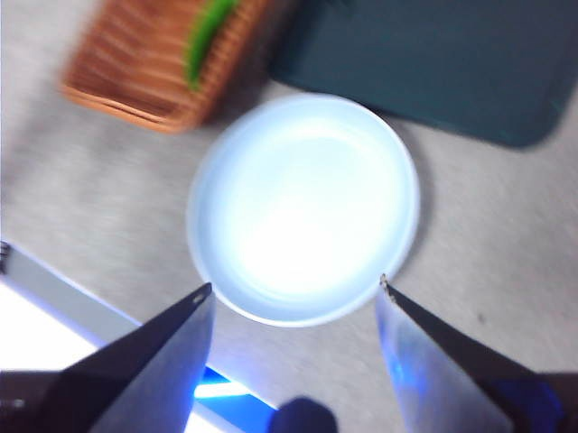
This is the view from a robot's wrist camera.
camera depth of the spot at [337, 369] (centimeters): 31.8
3D dist the blue plate seen at [302, 207] to the basket seen at [154, 71] (centimeters): 24.8
estimated 3D distance, the spot at [337, 369] to the pepper seen at [206, 32] (centimeters): 33.6
